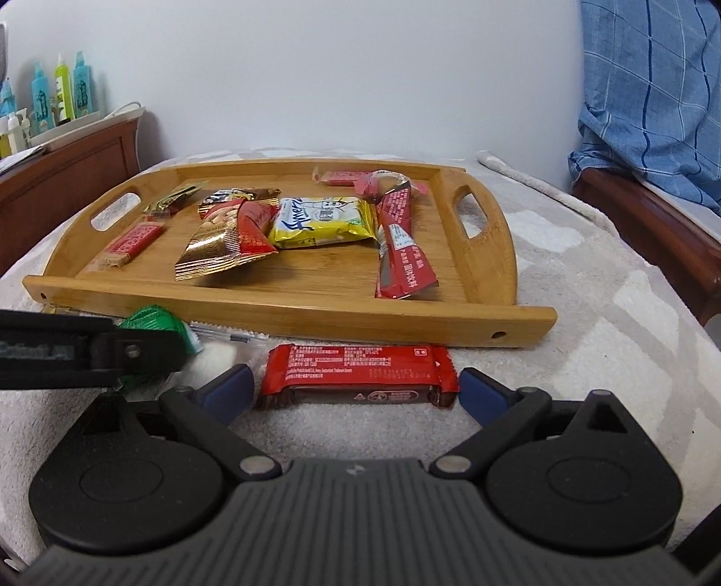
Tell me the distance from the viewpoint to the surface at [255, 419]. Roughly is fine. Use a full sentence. From the lens, the surface at [255, 419] is about 14 cm away.
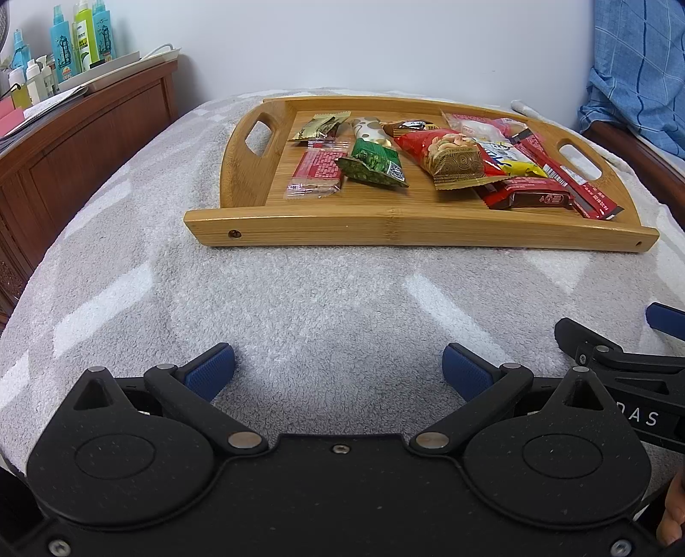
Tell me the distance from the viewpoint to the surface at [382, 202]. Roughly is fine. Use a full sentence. From the lens, the surface at [382, 202] is about 22 cm away.
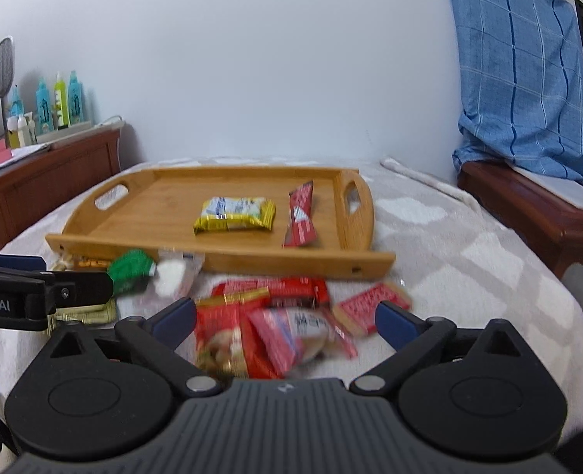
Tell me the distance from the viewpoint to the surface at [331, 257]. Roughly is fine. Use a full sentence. From the lens, the surface at [331, 257] is about 23 cm away.
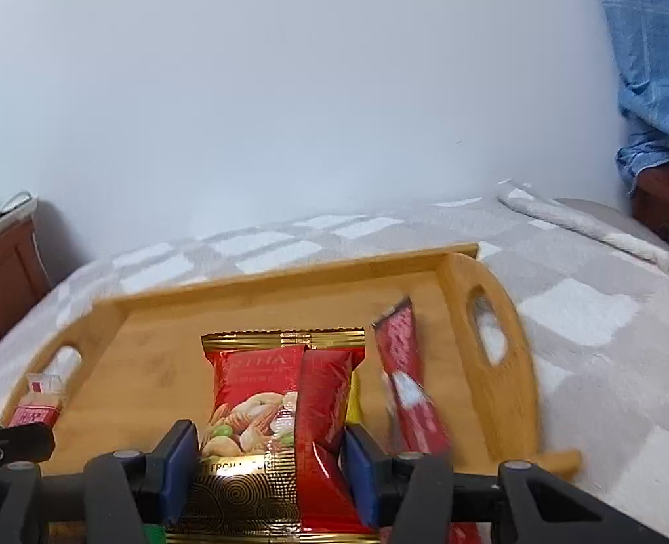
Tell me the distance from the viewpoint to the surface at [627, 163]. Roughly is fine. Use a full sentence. From the lens, the surface at [627, 163] is about 61 cm away.
